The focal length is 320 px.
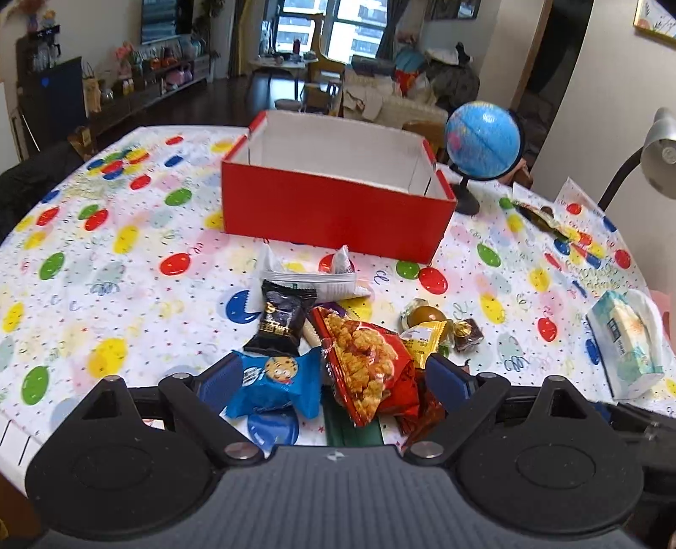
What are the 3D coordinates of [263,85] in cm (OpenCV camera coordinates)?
(-91.1, -250.1, 343.3)

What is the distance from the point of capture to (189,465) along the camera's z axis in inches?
1.98

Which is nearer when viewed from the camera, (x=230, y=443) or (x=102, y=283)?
(x=230, y=443)

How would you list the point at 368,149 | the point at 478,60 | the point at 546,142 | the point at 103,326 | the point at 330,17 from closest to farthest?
the point at 103,326
the point at 368,149
the point at 546,142
the point at 478,60
the point at 330,17

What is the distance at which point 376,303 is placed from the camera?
14.29 inches

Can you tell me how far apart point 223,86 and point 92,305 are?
429.3 cm

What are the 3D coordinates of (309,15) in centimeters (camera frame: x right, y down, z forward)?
(-38.3, -405.2, 355.8)

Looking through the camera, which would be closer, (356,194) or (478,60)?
(356,194)

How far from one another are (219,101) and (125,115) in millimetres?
1119

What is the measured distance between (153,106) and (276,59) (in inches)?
58.63

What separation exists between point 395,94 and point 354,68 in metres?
0.893

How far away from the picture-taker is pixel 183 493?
4.2cm

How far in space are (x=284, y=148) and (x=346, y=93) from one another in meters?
1.591

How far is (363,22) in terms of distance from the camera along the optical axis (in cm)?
354.9

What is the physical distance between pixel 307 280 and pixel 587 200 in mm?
698

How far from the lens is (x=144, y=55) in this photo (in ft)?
7.585

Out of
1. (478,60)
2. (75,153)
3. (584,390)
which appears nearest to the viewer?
(584,390)

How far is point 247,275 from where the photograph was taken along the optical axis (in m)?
0.361

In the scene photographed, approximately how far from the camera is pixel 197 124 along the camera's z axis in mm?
2447

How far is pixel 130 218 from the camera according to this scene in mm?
393

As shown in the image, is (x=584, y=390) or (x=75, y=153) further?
(x=75, y=153)

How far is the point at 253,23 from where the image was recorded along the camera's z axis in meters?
3.473

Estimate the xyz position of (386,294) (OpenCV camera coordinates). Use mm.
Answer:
(62, 17, 374)
